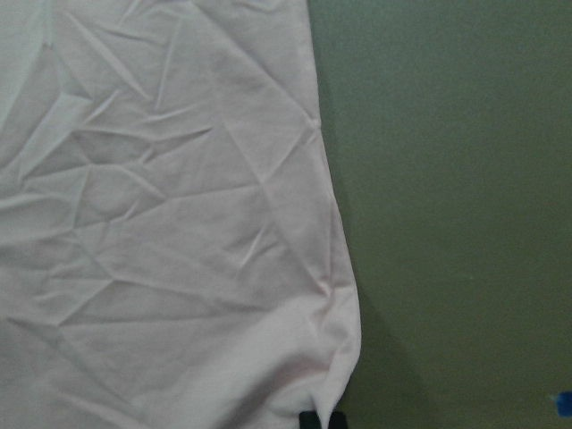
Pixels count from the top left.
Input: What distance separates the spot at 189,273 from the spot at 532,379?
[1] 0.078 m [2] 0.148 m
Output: [2]
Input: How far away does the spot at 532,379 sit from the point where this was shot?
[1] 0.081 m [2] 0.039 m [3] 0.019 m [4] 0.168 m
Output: [4]
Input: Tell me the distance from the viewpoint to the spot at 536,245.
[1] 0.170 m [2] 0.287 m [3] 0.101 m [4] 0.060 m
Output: [1]
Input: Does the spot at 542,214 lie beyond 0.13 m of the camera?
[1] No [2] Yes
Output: [2]
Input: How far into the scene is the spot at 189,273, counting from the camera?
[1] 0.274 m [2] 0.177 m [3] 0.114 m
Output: [2]
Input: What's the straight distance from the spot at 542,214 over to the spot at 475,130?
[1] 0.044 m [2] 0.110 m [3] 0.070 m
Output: [1]
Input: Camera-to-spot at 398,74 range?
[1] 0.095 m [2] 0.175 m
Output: [2]
